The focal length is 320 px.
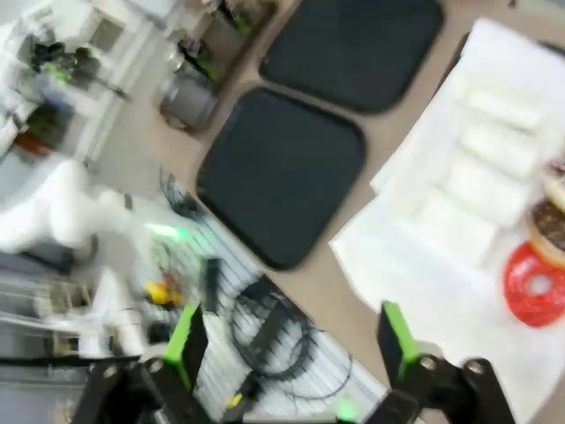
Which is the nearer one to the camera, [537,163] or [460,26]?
[537,163]

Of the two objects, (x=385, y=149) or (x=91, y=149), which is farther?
(x=91, y=149)

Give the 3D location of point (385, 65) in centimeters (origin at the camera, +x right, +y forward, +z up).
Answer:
(16.3, 45.3, 24.3)

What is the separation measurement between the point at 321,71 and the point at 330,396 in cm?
61.7

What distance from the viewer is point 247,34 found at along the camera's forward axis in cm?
68.4

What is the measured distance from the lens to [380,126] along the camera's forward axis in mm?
444

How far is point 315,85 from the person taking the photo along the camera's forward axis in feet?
1.744

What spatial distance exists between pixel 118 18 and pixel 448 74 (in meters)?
4.011

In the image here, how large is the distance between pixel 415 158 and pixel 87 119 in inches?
156.65

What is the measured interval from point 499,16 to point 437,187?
318 millimetres

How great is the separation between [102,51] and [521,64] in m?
4.078

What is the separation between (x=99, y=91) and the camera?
3.199 m

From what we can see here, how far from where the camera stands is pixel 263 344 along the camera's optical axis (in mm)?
672

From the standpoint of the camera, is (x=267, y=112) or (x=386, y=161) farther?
(x=267, y=112)

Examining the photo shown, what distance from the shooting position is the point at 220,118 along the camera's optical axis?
0.680 m

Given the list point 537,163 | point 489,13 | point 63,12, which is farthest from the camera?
point 63,12

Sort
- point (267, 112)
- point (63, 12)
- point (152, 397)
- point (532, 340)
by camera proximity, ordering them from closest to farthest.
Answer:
1. point (152, 397)
2. point (532, 340)
3. point (267, 112)
4. point (63, 12)

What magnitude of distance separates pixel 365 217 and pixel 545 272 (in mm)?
227

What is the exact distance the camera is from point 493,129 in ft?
1.059

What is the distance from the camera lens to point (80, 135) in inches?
127.34

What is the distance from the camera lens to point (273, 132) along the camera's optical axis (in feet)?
1.877

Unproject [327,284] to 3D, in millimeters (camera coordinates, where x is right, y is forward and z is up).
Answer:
(63, 451, -96)

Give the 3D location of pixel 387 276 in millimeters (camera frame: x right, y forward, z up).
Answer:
(126, 366, -70)
